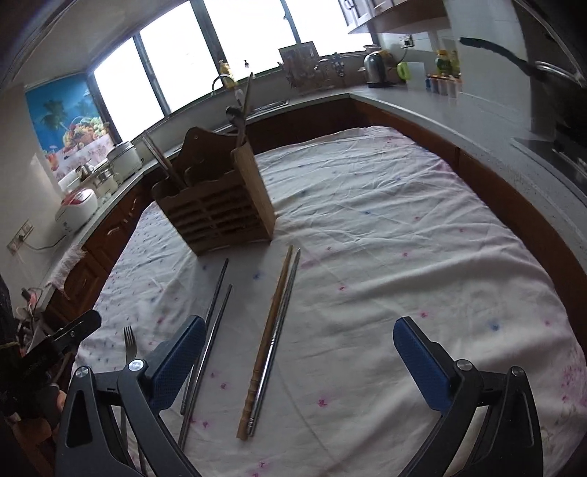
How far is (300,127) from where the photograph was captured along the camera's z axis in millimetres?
1148

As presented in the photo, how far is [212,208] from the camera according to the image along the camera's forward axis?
11.41 inches

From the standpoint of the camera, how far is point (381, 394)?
145 millimetres

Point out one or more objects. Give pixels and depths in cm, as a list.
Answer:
- kettle (376, 68): 91.0 cm
- wooden utensil holder (220, 211): 29.2 cm

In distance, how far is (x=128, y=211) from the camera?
3.547ft

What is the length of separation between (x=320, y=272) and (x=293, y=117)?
1.147 m

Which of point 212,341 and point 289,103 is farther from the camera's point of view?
point 289,103

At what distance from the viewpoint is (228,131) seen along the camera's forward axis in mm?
1125

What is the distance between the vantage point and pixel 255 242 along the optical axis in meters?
0.332

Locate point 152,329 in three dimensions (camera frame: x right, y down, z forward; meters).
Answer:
(-0.209, 0.112, 0.261)

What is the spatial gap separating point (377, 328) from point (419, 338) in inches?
4.53

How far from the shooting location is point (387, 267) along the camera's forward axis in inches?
9.14

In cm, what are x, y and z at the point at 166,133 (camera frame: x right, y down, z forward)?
(-117.9, -106.1, 157.5)

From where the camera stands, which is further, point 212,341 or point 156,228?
point 156,228

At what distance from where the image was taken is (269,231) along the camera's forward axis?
325 mm

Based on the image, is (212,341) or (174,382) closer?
(174,382)

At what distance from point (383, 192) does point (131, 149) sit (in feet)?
6.455

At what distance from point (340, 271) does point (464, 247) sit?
152mm
